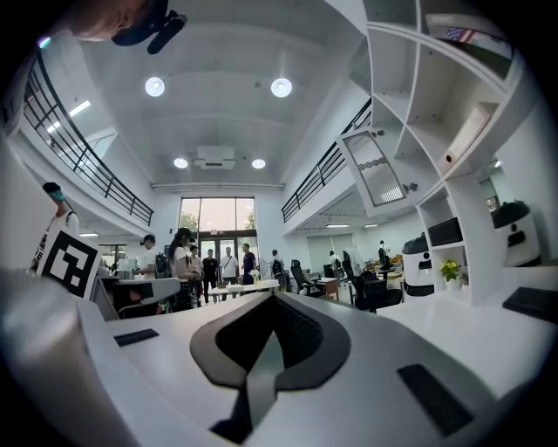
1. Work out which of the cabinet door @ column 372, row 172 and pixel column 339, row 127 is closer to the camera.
The cabinet door @ column 372, row 172
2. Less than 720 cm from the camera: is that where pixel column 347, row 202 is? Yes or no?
Yes
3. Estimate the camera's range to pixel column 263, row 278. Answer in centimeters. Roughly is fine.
523 cm
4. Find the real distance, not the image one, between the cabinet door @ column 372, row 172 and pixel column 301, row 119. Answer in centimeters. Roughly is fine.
481 cm
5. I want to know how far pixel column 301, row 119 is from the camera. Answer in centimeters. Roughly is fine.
391 cm
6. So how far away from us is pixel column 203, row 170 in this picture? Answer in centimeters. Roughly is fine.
548 cm
